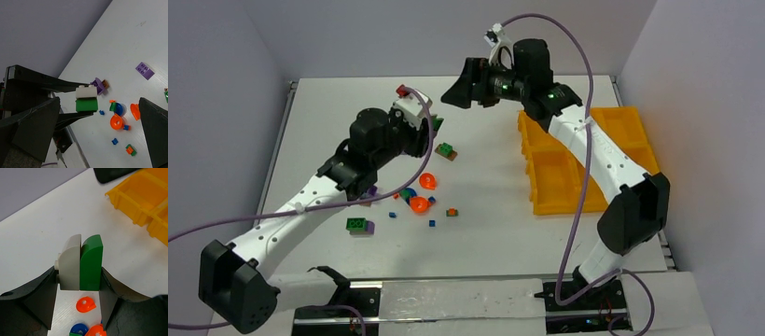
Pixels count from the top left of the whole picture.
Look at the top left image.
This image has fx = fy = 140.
Is the orange dishes located at [116, 122] sitting left or right of the fingertips?
Right

With 0.069 m more along my pointing direction, would I still be short of the orange dishes located at [116, 122]? True or false?
True

